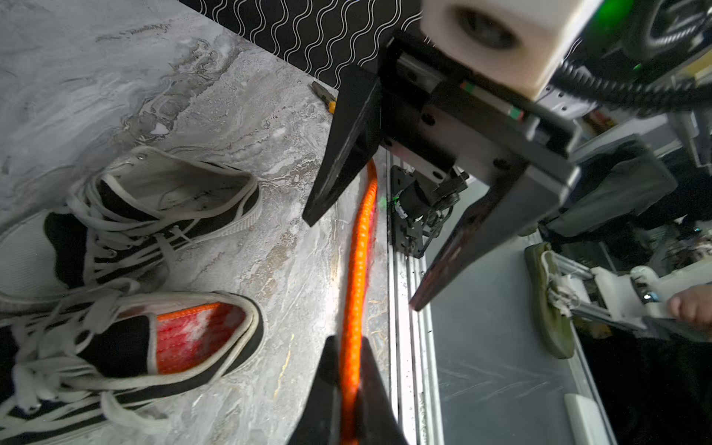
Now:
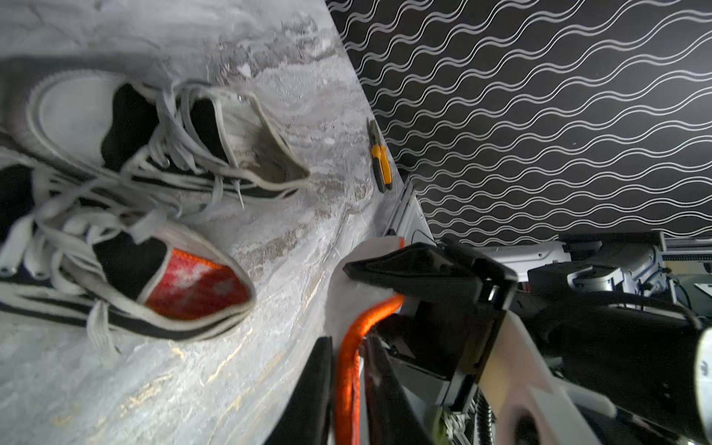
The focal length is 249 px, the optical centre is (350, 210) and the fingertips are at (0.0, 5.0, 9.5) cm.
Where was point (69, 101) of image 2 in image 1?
[10, 258]
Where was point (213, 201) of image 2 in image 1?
[168, 258]
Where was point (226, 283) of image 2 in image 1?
[233, 312]
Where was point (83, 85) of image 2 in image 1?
[13, 239]
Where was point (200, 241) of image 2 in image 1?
[169, 296]
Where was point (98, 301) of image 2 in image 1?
[102, 393]
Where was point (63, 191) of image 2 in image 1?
[36, 328]
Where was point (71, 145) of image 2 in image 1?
[32, 289]
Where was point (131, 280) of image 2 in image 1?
[139, 360]
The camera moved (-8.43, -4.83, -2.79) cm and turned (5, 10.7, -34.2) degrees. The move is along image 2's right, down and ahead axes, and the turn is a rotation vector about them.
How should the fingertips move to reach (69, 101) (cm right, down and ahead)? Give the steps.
Match in image 1: (10, 258)
Lens distortion: small
Without the rotation = (10, 258) rotated by (-5, -10.7, 34.2) degrees = (-120, 15)
Shift in x = -120 - 69 = -189 px
Pixels from centre = -120 - 350 = -470 px
Depth = (focal length * move right - pixels from centre * move ahead) / shift = (249 * (-8.43) - (-470) * (-2.79)) / (-189) = (-2099.07 - 1311.3) / (-189) = -3410.37 / (-189) = 18.0 cm
Right of the camera ~ -20.4 cm
Down from the camera ~ -7.4 cm
From the fingertips = (right, down, depth) - fingertips = (-20.4, -7.4, 18.0) - (0.0, 5.0, 9.5) = (-20.4, -12.4, 8.5) cm
Would the fingertips close on that exact spot? no
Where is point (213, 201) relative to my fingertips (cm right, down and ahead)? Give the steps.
Match in image 1: (168, 258)
Lens distortion: small
Without the rotation = (168, 258) rotated by (-5, -10.7, 34.2) degrees = (85, 143)
Shift in x = 85 - 213 = -128 px
Pixels from centre = 85 - 350 = -265 px
Depth = (focal length * move right - pixels from centre * move ahead) / shift = (249 * (-8.43) - (-265) * (-2.79)) / (-128) = (-2099.07 - 739.35) / (-128) = -2838.42 / (-128) = 22.2 cm
Right of the camera = (x - centre x) * depth / focal length = (213 - 350) * 22.2 / 249 = -12.2 cm
Down from the camera = (y - centre y) * depth / focal length = (201 - 210) * 22.2 / 249 = -0.8 cm
From the fingertips = (right, down, depth) - fingertips = (-12.2, -0.8, 22.2) - (0.0, 5.0, 9.5) = (-12.2, -5.8, 12.7) cm
Would the fingertips close on that exact spot? no
